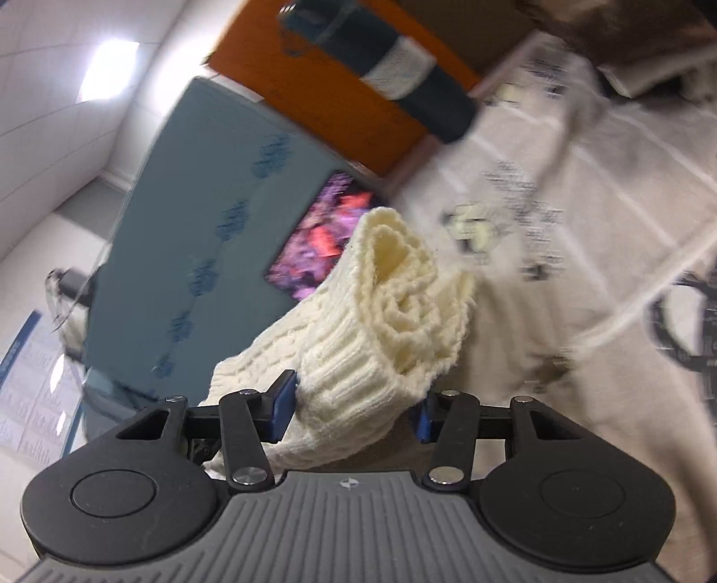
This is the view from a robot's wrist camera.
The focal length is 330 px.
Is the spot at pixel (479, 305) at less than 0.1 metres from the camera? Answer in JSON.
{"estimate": false}
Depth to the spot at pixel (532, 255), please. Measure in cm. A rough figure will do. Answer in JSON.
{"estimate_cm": 17}
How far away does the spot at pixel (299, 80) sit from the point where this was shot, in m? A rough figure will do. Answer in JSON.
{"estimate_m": 0.34}
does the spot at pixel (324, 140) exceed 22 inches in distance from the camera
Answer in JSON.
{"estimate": false}
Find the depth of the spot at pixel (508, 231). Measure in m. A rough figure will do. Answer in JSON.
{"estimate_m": 0.19}
